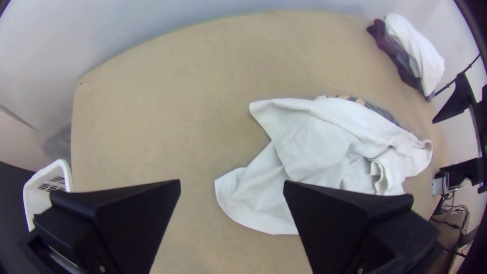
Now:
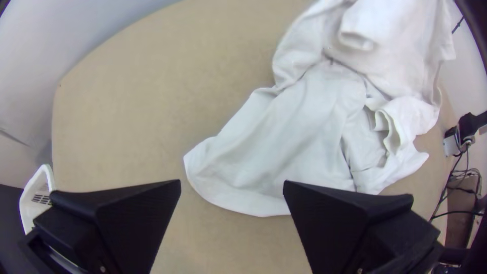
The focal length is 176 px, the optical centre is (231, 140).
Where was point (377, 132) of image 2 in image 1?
[371, 176]
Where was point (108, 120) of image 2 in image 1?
[140, 133]
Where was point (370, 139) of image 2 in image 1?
[364, 181]
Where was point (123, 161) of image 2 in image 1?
[154, 176]
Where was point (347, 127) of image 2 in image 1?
[347, 172]
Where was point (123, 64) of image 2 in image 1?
[156, 79]
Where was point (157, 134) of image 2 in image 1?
[191, 157]
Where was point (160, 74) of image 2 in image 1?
[195, 99]
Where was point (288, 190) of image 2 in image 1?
on the gripper
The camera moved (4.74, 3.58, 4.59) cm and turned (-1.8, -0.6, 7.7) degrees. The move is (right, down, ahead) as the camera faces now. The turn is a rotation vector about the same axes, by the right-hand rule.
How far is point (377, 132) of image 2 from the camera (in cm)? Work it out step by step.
Match in image 1: (371, 176)
Lens distortion: too large to triangulate
Estimated depth ≈ 19.8 cm
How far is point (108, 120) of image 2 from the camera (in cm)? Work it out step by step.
Match in image 1: (140, 133)
Lens distortion: too large to triangulate
Estimated depth ≈ 25.0 cm
